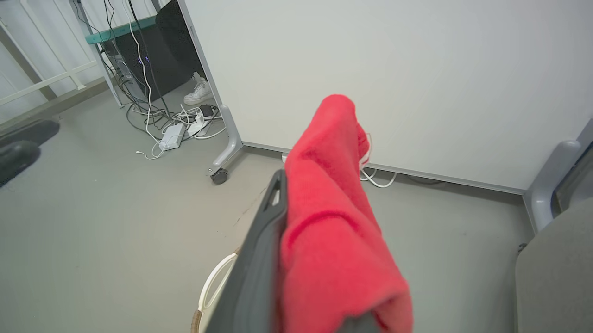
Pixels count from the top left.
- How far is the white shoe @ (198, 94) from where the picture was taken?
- around 1546 mm
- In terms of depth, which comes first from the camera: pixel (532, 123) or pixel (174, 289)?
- pixel (532, 123)
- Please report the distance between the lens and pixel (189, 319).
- around 527 mm
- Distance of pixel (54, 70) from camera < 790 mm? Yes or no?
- no
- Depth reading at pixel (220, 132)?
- around 1180 mm
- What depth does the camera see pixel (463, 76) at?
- around 461 mm
